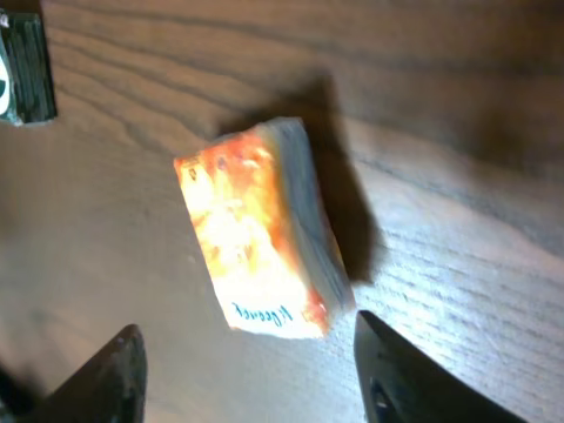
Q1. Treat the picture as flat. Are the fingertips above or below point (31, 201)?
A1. Below.

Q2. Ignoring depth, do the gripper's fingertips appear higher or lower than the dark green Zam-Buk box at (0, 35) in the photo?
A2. Lower.

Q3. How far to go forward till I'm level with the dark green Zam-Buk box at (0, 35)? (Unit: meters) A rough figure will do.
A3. 0.15 metres.

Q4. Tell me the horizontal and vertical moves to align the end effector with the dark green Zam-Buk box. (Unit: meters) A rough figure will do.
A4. 0.13 metres to the left, then 0.07 metres up.

